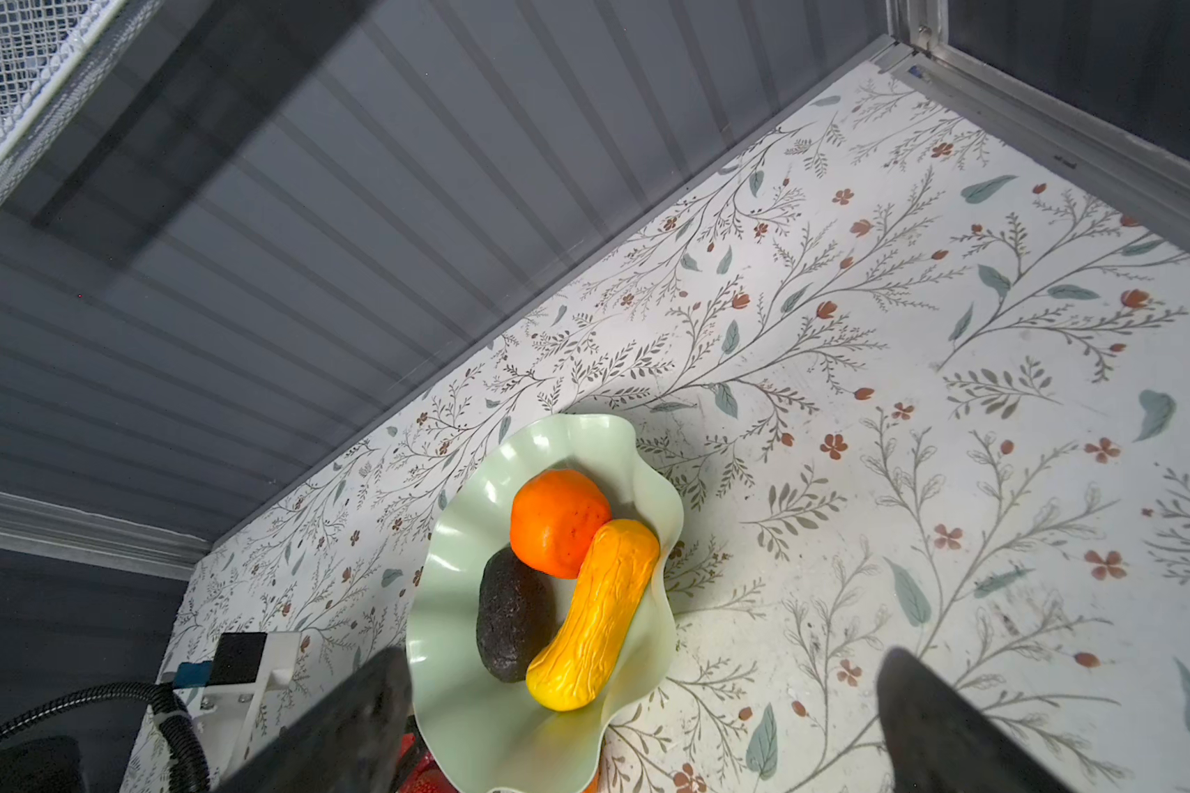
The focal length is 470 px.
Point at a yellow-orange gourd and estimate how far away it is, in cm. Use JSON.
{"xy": [569, 672], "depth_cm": 28.5}
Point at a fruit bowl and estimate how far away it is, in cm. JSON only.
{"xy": [504, 744], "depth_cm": 28.5}
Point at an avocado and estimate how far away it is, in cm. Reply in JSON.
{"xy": [518, 611], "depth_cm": 32.4}
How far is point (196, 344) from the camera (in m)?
0.535
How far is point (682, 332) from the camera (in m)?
0.423
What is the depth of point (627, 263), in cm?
50.7
